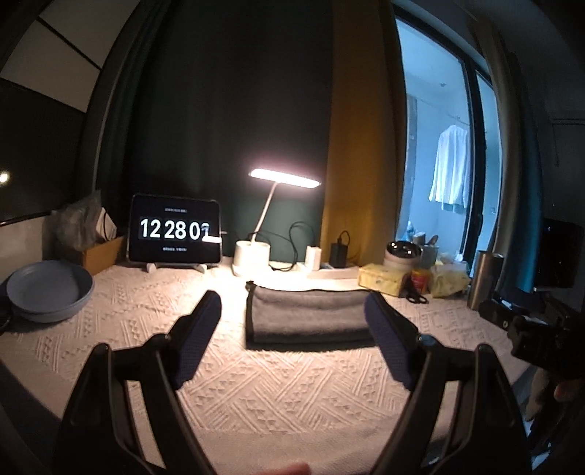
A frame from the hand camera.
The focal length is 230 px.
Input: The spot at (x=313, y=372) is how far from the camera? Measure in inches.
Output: 9.8 inches
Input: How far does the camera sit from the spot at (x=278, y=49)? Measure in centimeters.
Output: 51.6 centimeters
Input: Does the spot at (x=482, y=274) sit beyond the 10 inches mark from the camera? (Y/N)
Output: Y
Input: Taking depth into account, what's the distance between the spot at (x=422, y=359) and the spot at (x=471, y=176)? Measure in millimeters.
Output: 1425 millimeters
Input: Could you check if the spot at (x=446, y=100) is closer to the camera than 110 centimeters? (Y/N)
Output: N
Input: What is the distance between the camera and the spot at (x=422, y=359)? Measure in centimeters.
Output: 6.3 centimeters
